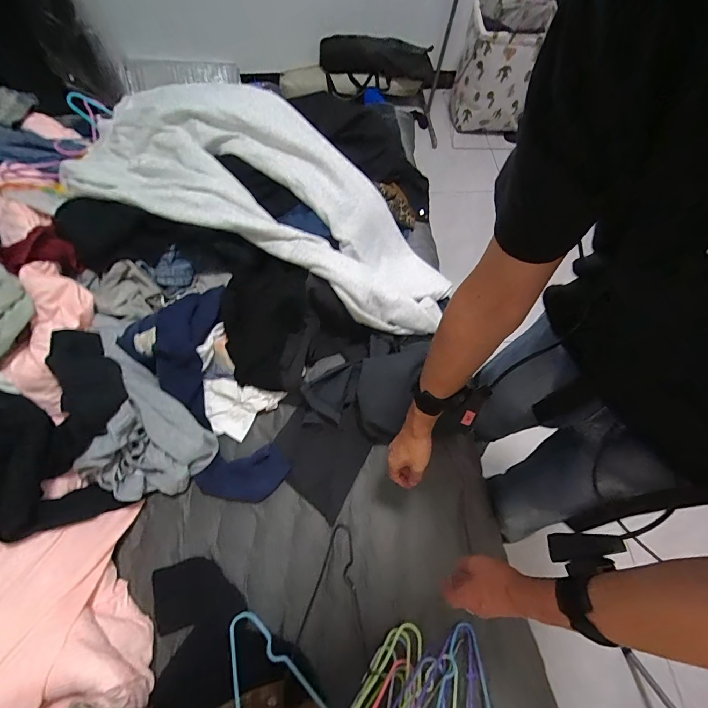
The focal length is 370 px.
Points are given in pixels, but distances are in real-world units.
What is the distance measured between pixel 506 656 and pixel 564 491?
0.309m

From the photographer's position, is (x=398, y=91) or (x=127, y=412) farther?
(x=398, y=91)

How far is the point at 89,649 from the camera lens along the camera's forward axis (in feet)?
1.753

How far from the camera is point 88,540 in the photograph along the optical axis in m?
0.646

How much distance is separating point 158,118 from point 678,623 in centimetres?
116.3

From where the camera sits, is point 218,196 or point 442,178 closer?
point 218,196

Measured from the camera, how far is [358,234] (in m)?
0.846

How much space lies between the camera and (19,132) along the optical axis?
1005 mm

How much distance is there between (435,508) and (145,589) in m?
0.559

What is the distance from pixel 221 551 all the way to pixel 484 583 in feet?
1.587

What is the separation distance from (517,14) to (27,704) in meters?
2.424

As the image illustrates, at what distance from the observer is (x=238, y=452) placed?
783 mm

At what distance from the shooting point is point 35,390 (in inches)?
26.73

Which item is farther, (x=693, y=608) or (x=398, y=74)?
(x=398, y=74)

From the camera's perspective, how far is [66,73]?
1895 millimetres

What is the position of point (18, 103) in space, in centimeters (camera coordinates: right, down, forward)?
(-99.5, -74.3, 108.7)

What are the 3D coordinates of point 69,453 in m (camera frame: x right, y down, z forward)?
(-0.501, 0.174, 0.645)

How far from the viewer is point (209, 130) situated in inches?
32.23

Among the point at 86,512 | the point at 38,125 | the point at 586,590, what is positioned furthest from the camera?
the point at 38,125

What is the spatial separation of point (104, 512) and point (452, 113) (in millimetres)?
2001

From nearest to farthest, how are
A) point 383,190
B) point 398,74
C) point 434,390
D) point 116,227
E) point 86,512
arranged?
point 434,390
point 86,512
point 116,227
point 383,190
point 398,74

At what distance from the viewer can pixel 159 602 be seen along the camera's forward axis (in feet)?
2.227

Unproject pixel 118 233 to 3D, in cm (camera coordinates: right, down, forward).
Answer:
(-50.0, -25.5, 77.8)
